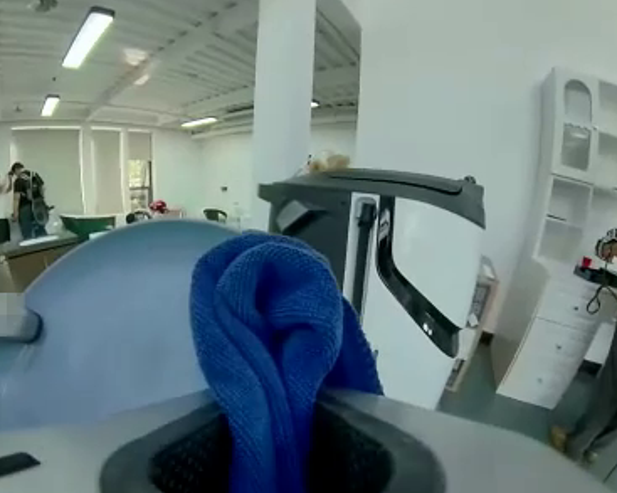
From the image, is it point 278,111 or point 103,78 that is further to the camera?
point 103,78

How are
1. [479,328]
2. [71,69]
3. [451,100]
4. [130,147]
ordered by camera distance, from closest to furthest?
1. [479,328]
2. [451,100]
3. [71,69]
4. [130,147]

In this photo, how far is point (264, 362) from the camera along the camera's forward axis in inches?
3.13

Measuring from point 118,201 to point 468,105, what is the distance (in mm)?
5899

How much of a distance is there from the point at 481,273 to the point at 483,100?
1.213 meters

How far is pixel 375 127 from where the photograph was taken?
1.883m

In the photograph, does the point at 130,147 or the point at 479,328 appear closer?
the point at 479,328

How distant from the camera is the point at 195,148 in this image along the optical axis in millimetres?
5050

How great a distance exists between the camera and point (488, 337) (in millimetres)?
1701

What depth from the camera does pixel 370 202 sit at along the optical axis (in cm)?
65.4

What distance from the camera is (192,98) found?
387.2 cm

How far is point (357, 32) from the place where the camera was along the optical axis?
5.997 ft

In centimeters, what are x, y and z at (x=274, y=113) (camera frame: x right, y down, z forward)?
(-16.2, -69.0, 123.0)

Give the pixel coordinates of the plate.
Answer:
(100, 322)

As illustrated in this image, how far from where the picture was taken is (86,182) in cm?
388.9

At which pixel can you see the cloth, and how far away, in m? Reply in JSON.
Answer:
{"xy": [269, 386], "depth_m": 0.077}

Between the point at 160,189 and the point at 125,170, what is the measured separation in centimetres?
81.9

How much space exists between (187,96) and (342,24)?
126.51 inches

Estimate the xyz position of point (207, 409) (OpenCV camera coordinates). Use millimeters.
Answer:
(-34, 57, 74)
